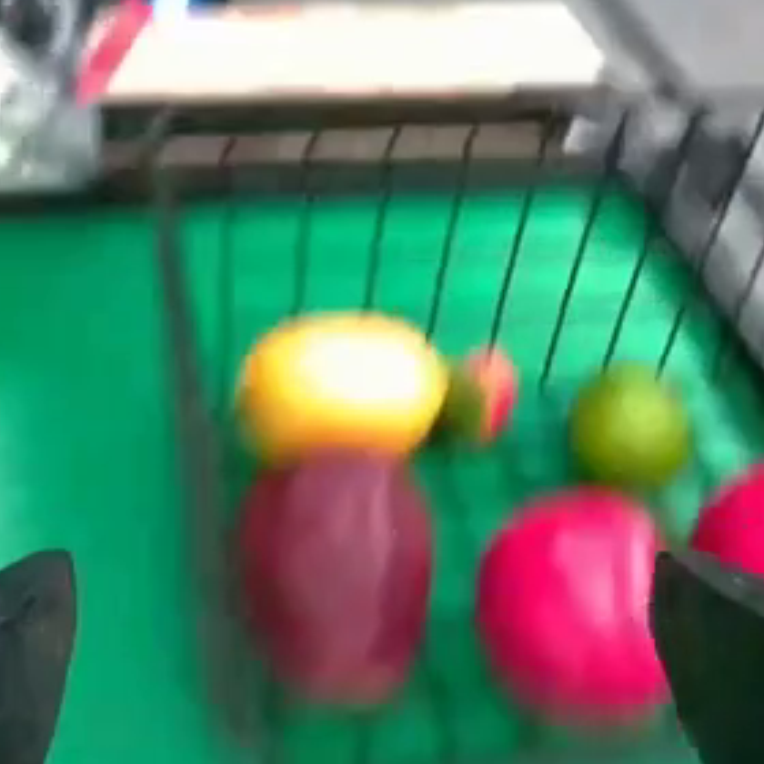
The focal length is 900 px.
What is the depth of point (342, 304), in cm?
41.2
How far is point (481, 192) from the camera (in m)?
0.47
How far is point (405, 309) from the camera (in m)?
0.41
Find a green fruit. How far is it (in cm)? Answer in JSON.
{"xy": [628, 429], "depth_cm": 33.7}
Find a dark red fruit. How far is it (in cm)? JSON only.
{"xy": [339, 568], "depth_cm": 26.3}
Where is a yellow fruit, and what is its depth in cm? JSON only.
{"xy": [339, 380], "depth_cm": 31.5}
